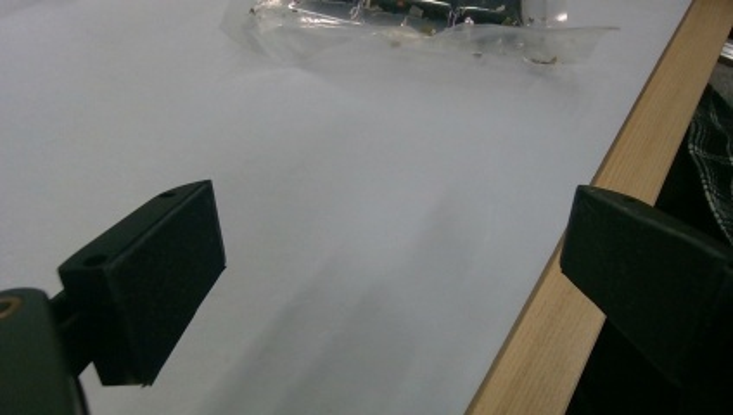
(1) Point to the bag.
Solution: 415,26
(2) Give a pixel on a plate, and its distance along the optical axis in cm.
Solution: I'd need a view that shows the plate, and this one doesn't.
